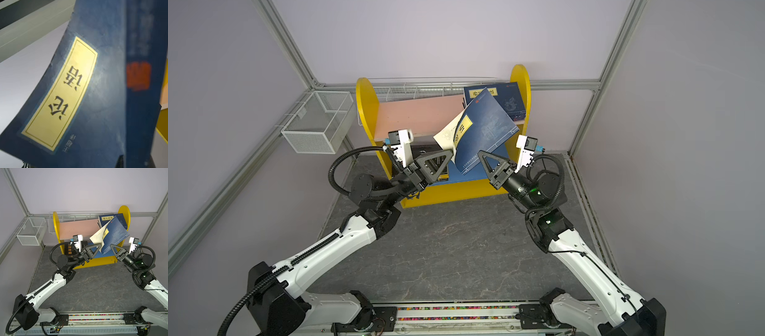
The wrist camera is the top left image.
Give me the depth of the navy book seen at (101, 85).
5.5 in
How far does the camera sit from the surface at (100, 63)?
5.4 in
What is the depth value of the surface at (90, 96)?
5.7 in
How far do you reckon the navy book seen at (101, 85) is from the surface at (90, 71)?
0.6 in
Not the pixel distance, the real one: how far is the surface at (7, 85) from the surface at (33, 113)?
28.1 in
Can you estimate how far the surface at (90, 96) is from the surface at (100, 63)?
1.2 in
camera to the surface at (33, 113) distance pls
6.2 in
Guess how far the surface at (90, 71) is from the lens.
5.7 in
